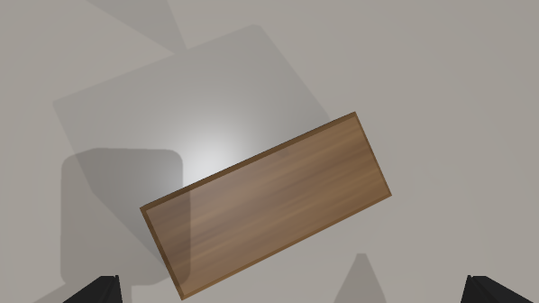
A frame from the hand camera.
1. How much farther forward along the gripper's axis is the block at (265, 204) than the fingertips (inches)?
The block at (265, 204): 1.2 inches.
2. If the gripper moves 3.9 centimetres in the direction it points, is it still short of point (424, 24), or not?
yes
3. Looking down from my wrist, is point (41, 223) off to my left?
yes
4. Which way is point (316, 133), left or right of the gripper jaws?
It's right for point (316, 133).
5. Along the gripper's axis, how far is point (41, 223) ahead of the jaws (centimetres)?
3.7 centimetres.
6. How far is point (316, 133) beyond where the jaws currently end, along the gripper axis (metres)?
Roughly 0.042 metres.
